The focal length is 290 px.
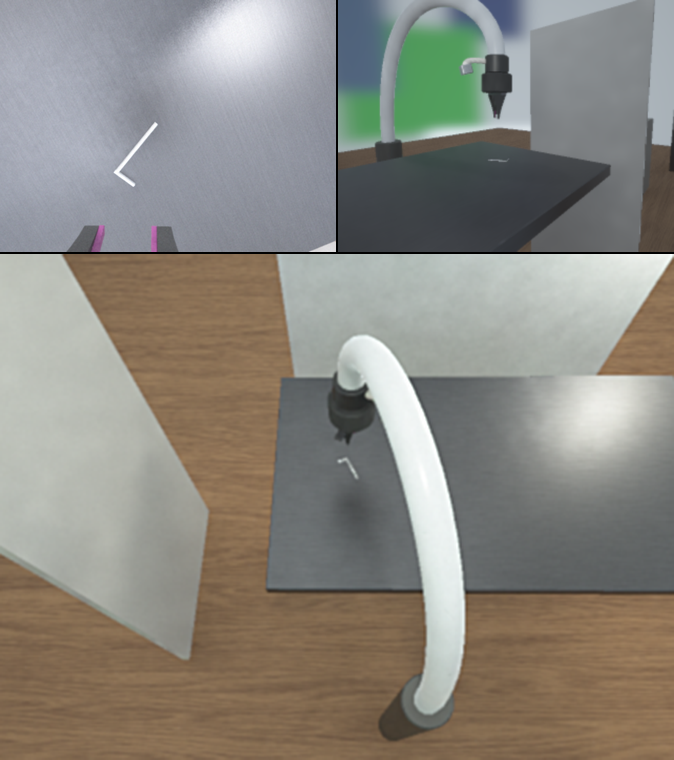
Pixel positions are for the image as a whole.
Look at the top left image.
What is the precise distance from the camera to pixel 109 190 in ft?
0.816

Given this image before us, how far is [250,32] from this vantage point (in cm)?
22.8

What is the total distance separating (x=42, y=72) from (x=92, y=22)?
0.183 feet

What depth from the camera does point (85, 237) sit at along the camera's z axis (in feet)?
0.373

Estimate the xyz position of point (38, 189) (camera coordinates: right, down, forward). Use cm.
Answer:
(-11.2, 5.5, 24.3)

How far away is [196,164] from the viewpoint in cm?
25.0

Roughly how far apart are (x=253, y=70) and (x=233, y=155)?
2.86 inches

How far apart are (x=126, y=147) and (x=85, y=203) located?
0.208 feet

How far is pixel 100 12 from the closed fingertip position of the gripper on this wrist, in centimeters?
16.3

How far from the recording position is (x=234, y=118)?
24.3cm

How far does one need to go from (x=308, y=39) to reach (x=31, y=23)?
0.215 meters

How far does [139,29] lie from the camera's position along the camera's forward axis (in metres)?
0.221

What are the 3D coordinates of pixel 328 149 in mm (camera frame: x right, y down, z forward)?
(138, 20, 256)

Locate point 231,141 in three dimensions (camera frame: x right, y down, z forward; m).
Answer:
(0.053, 0.013, 0.247)

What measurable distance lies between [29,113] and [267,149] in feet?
0.657

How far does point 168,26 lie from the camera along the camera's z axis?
0.222 m

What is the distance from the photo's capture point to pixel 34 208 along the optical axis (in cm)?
24.7

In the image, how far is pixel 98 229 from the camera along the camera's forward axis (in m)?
0.122

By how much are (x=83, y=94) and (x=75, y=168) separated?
0.065 m
